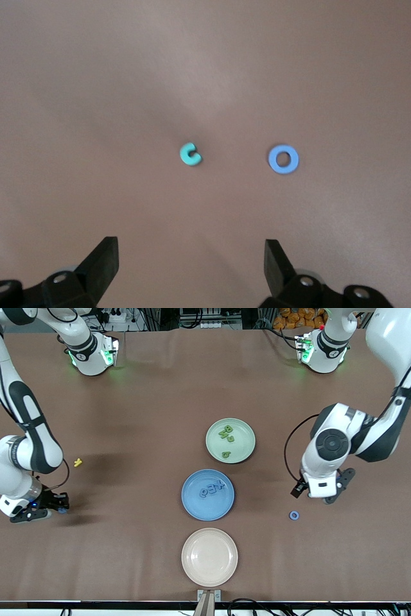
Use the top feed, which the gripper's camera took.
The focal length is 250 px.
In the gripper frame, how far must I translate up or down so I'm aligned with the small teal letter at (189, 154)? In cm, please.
Up by 5.3 centimetres
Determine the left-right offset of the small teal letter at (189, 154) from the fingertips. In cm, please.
Left by 1.1 centimetres
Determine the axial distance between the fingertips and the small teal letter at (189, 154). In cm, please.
14.4 centimetres
